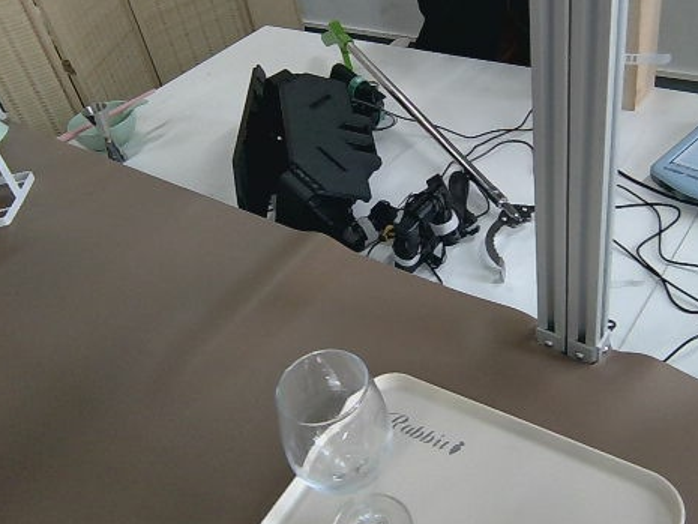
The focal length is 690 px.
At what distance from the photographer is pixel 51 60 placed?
5.962 feet

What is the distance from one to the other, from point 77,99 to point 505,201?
135.6 centimetres

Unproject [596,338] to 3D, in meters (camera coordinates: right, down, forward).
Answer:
(0.234, 0.072, 0.647)

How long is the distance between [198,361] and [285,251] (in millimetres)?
187

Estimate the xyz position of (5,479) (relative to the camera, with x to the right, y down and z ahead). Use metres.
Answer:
(-0.337, 0.213, 0.717)

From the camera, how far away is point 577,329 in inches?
25.69

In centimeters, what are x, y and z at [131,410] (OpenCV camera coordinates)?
(-22.7, 15.5, 75.2)

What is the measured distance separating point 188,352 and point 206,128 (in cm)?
72.5

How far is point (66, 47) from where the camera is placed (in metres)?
1.840

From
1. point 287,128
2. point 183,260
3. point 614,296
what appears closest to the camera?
point 614,296

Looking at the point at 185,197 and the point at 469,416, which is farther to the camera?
the point at 185,197

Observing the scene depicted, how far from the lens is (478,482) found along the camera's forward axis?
605mm

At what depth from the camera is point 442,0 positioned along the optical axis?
1.465 m

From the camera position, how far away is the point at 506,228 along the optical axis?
1003 millimetres

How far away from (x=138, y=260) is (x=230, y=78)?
0.752 meters

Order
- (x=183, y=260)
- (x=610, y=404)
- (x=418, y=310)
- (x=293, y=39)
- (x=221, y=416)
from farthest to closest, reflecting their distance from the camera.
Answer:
(x=293, y=39) > (x=183, y=260) > (x=418, y=310) > (x=221, y=416) > (x=610, y=404)

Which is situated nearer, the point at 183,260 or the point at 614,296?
the point at 614,296

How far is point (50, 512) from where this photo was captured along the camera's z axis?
2.224 ft

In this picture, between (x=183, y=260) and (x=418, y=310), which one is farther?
(x=183, y=260)

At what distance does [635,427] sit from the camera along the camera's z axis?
0.611 m

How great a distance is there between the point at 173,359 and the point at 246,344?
0.273 ft

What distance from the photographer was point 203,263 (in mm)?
914

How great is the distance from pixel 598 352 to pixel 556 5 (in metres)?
0.341
